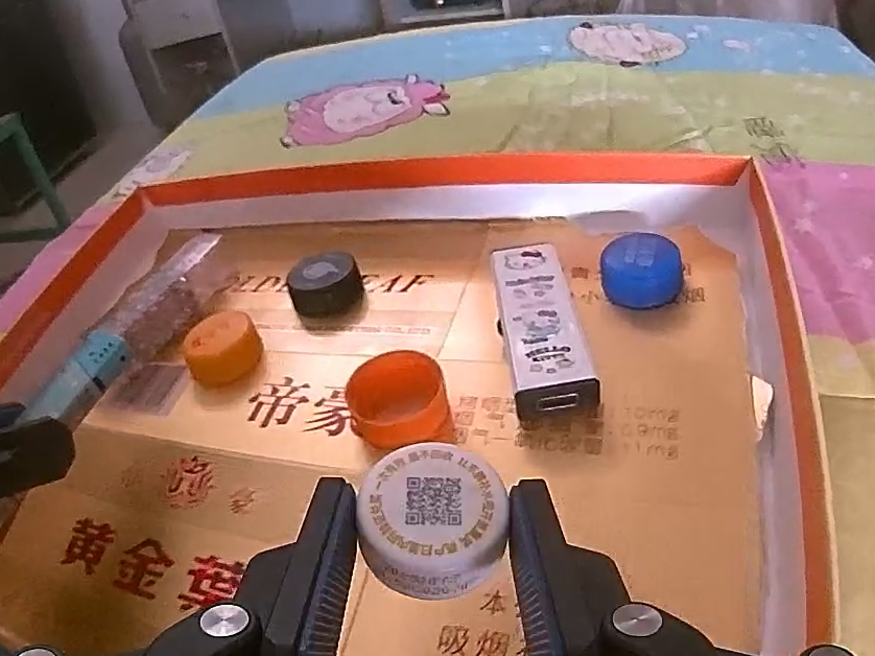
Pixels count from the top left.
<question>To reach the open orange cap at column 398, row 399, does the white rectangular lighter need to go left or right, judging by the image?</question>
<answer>left</answer>
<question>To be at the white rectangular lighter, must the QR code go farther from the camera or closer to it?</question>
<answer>farther</answer>
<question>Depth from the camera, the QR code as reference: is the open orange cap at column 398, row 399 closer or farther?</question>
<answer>farther</answer>
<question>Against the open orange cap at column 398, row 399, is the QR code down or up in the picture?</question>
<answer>down</answer>
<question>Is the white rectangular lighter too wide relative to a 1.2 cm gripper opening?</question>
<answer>yes</answer>
